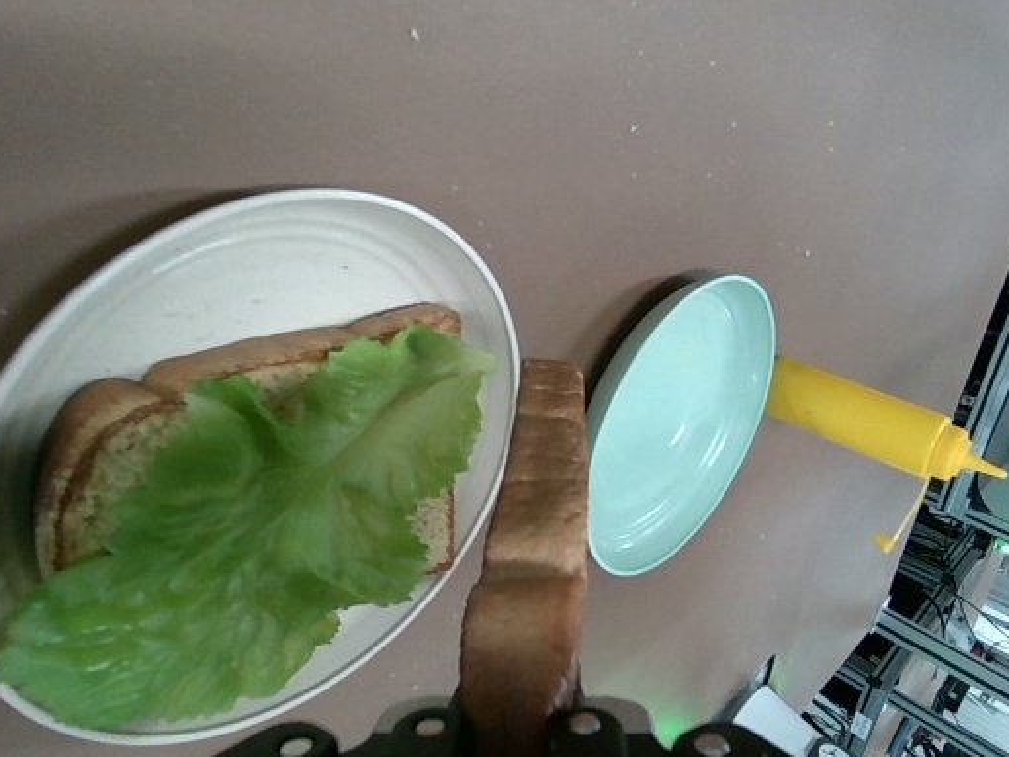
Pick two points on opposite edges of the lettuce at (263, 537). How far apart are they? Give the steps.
Real size: about 16.2 cm
Opposite edges: (109, 728), (431, 330)
Size in pixels = sqrt((431 - 109)^2 + (728 - 330)^2) = 512 px
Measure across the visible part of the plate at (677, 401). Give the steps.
Real size: about 19.7 cm
Opposite edges: (606, 567), (735, 276)
Size in pixels = sqrt((735 - 606)^2 + (567 - 276)^2) = 318 px
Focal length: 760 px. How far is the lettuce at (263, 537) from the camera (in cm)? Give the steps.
Depth = focal length * real size / size in pixels = 760 * 16.2 / 512 = 24.0 cm
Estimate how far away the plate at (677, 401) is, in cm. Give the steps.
Depth = focal length * real size / size in pixels = 760 * 19.7 / 318 = 47.1 cm
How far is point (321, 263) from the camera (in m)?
0.262
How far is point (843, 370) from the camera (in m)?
0.779
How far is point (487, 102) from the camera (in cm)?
29.8
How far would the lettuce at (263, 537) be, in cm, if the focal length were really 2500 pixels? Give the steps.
Depth = focal length * real size / size in pixels = 2500 * 16.2 / 512 = 79.1 cm
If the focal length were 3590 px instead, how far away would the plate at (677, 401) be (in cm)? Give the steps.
Depth = focal length * real size / size in pixels = 3590 * 19.7 / 318 = 222.4 cm
